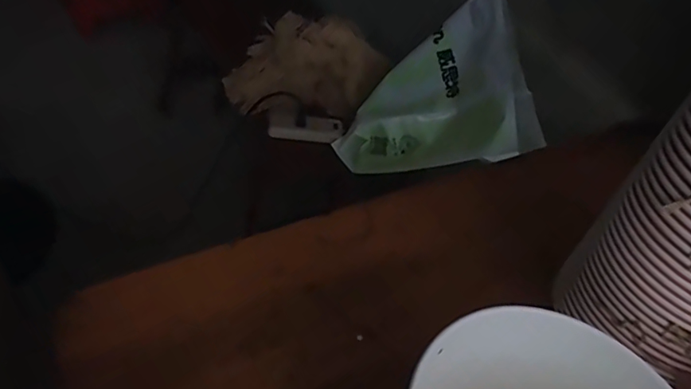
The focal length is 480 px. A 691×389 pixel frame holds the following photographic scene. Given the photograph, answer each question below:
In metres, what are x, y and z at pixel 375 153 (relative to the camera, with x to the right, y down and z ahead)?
(0.054, -0.074, 0.874)

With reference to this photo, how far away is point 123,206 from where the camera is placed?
1.69 m

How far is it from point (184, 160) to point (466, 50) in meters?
1.10

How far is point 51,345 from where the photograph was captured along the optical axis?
0.39 metres

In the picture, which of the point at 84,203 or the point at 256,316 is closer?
the point at 256,316

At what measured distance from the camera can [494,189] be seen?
22.80 inches

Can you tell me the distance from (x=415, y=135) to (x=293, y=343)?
0.51m

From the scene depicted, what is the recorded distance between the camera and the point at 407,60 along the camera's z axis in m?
0.84

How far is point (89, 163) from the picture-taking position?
1.80 metres

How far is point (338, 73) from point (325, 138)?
12.5 centimetres

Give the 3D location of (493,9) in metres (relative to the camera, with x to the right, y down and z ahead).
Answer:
(0.227, -0.283, 0.746)

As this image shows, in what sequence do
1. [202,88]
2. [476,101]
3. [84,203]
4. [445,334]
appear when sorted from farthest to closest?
[202,88]
[84,203]
[476,101]
[445,334]

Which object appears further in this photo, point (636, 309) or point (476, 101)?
point (476, 101)

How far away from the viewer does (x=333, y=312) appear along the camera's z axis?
44.3cm

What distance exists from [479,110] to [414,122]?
114mm

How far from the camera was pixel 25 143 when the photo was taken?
156.6 centimetres

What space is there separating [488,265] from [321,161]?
0.50 meters

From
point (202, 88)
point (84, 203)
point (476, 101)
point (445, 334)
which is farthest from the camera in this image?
point (202, 88)

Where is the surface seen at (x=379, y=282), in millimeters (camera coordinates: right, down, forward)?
(33, 86, 473)

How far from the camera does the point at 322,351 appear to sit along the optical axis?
413 mm

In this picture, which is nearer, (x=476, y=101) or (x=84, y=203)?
(x=476, y=101)

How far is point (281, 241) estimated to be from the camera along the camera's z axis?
48.8 cm

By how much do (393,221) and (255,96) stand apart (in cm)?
51.4
